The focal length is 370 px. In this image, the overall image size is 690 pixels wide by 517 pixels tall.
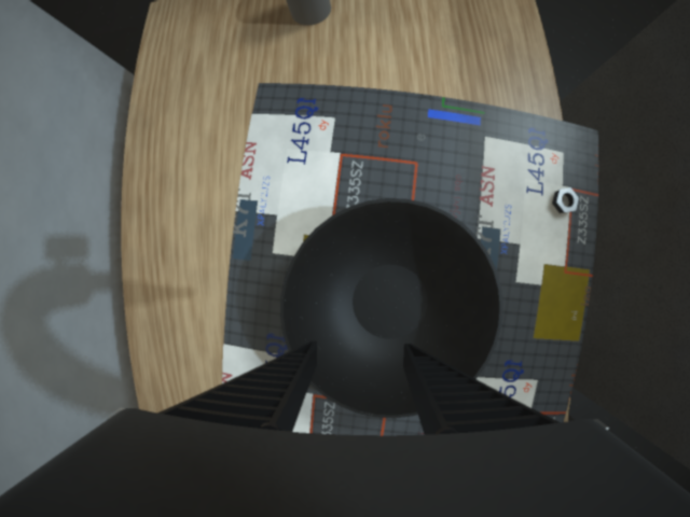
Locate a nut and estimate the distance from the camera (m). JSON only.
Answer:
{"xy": [570, 197], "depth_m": 0.350}

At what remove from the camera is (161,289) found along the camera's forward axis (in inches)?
15.89

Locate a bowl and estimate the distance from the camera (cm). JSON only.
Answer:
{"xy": [389, 301], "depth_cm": 37.3}

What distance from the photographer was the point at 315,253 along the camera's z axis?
0.34 meters

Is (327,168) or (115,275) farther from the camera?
(115,275)

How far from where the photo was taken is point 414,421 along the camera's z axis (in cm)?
37.6

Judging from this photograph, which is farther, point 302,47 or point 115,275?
point 115,275

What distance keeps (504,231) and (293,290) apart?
0.23 metres

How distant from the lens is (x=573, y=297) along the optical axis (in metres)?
0.36

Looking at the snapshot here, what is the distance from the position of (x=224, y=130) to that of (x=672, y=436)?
85.3 cm

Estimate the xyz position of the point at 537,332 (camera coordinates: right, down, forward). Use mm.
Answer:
(213, 82, 362)

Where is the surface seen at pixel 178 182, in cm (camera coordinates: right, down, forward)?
(-19.9, -9.0, 40.0)

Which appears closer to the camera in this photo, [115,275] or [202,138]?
[202,138]

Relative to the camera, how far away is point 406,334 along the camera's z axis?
1.221ft

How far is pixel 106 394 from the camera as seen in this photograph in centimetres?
54.5

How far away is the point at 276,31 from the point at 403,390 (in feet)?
1.43

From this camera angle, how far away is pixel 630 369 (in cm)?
57.0

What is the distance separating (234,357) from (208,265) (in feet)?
0.35

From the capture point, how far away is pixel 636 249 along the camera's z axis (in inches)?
22.19
